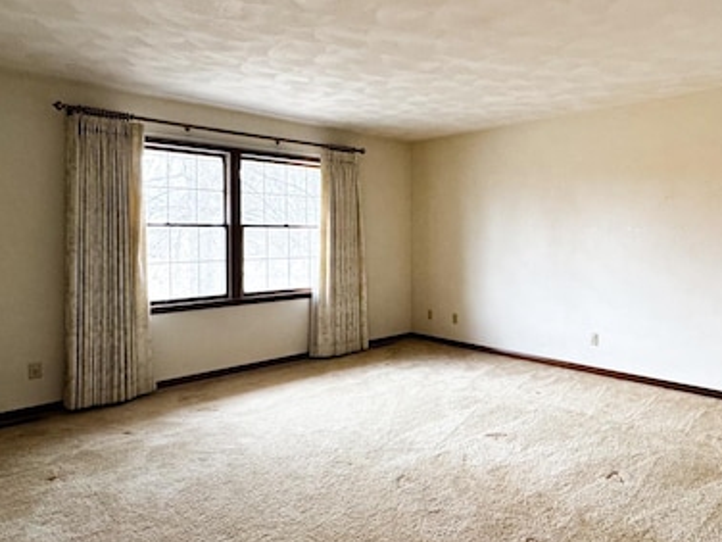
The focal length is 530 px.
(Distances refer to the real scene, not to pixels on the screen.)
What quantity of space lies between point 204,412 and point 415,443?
5.67ft

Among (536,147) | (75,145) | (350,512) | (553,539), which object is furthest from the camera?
(536,147)

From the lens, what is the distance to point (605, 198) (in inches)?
181

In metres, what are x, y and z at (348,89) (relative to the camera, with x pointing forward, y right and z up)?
(4.29, -0.06, 1.46)

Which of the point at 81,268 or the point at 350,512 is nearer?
the point at 350,512

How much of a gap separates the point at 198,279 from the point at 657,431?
4.05 meters

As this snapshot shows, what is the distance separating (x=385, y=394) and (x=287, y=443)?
111 cm

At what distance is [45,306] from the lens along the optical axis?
448cm

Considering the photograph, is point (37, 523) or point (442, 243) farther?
point (442, 243)

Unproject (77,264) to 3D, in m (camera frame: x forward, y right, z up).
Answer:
(4.44, -2.05, 0.06)

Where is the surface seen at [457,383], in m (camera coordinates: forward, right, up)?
(4.67, 0.90, -1.01)

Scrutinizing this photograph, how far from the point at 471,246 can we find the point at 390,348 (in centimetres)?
151

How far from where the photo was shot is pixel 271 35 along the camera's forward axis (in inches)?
127

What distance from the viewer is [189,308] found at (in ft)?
16.6

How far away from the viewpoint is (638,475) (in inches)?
107

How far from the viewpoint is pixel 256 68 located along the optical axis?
3874 mm

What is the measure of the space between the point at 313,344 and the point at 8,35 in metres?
3.55

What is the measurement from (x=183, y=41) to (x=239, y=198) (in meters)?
2.01

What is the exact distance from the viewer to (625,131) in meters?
4.43

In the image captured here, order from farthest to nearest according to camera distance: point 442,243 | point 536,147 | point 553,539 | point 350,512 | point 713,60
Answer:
point 442,243, point 536,147, point 713,60, point 350,512, point 553,539

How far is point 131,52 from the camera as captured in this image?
368cm

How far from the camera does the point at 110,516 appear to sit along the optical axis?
9.25 ft

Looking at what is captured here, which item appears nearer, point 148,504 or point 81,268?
point 148,504
